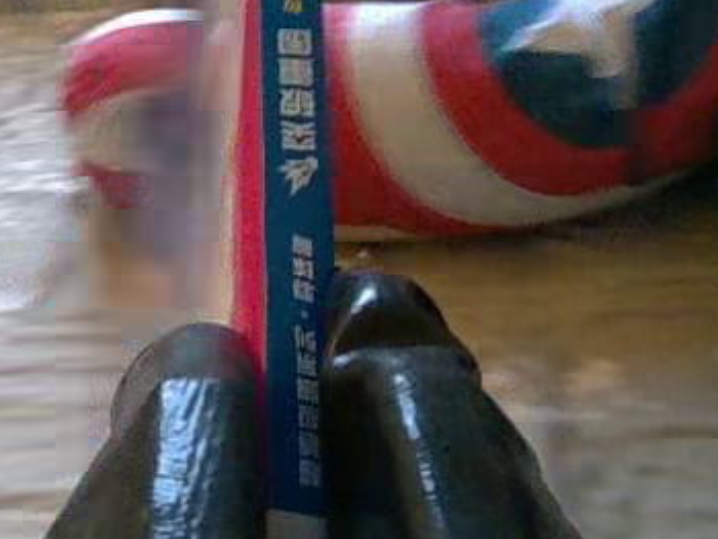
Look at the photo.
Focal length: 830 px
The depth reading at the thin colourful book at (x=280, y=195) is 9 centimetres.
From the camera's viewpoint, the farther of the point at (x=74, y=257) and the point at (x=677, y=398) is the point at (x=74, y=257).
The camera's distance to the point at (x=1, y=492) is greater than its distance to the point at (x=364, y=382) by 46 centimetres.
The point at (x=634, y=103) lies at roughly 72 centimetres from the camera.
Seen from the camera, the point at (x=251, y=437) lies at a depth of 7 centimetres.
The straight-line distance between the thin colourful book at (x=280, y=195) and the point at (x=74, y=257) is 74 centimetres.
